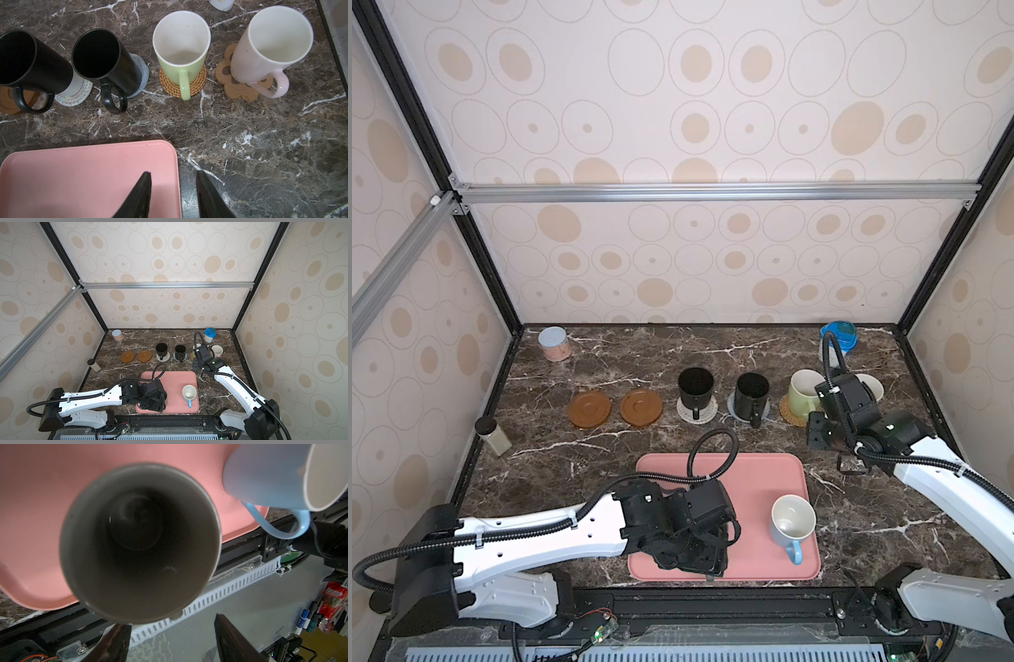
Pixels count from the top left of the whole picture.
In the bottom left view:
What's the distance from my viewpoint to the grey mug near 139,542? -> 16.4 centimeters
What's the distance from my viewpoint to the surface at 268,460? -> 11.3 centimeters
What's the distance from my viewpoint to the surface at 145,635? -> 23.6 centimeters
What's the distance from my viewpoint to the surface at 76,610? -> 17.6 centimeters
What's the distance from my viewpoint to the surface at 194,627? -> 28.1 centimeters
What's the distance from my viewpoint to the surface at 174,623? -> 25.2 centimeters
